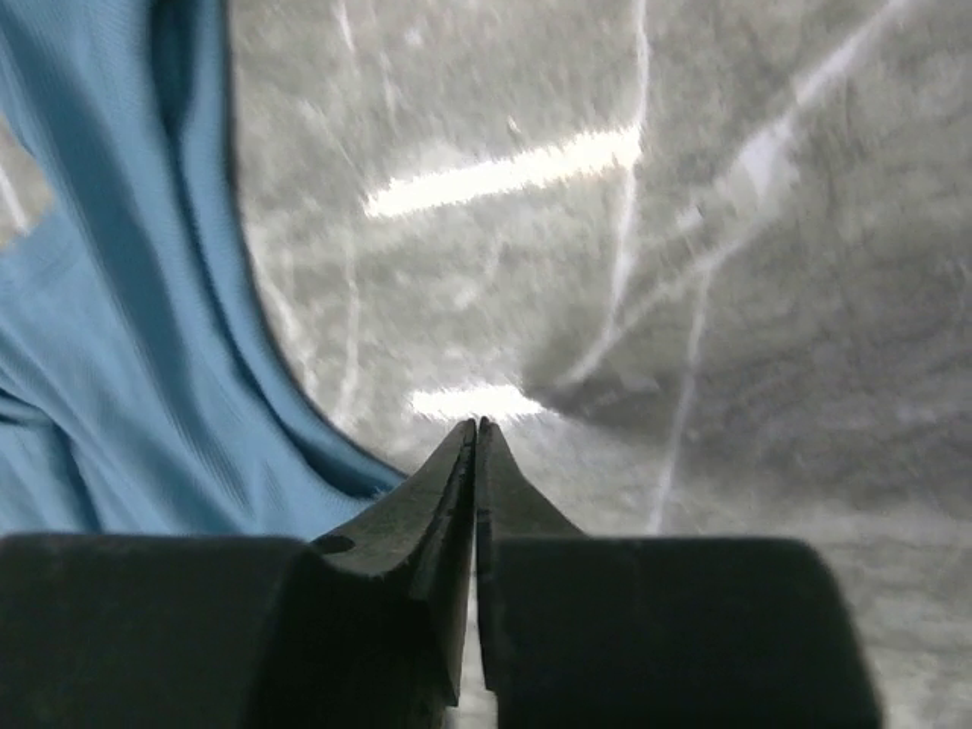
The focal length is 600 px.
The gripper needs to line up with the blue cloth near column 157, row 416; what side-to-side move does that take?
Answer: From here, 0.12 m left.
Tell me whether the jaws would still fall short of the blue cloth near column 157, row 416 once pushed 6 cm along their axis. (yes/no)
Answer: no
